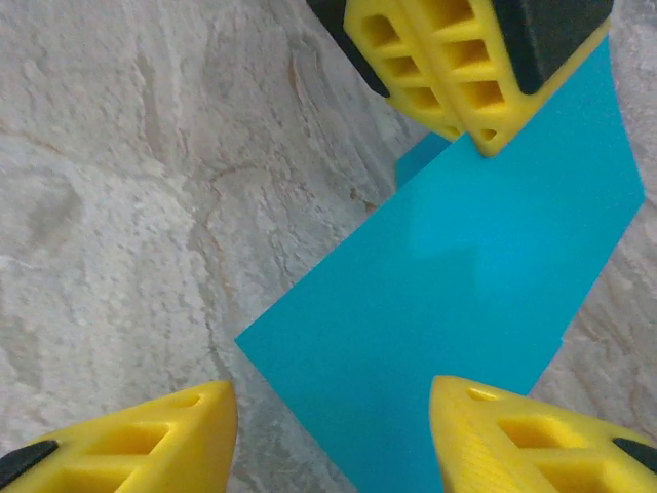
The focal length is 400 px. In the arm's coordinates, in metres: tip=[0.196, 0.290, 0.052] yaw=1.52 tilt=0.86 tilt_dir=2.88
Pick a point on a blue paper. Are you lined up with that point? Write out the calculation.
Blue paper: pixel (466, 277)
Where the gripper would land if lowered straight down: (328, 399)
Error right in the picture ≈ 0.040 m
Error up in the picture ≈ 0.033 m
Picture right, in the arm's axes = (cos(yaw), sin(yaw)) = (cos(1.52), sin(1.52)) = (0.051, 0.999)
Picture up, in the arm's axes = (-sin(yaw), cos(yaw)) = (-0.999, 0.051)
Move = error right · picture right + error up · picture up = 0.040 · (0.051, 0.999) + 0.033 · (-0.999, 0.051) = (-0.031, 0.042) m
Goal = tip + move = (0.196, 0.290) + (-0.031, 0.042) = (0.165, 0.332) m
Distance to move = √((-0.031)² + 0.042²) = 0.052 m
Lined up (within 0.02 m)? 0.052 ≥ 0.02, so no
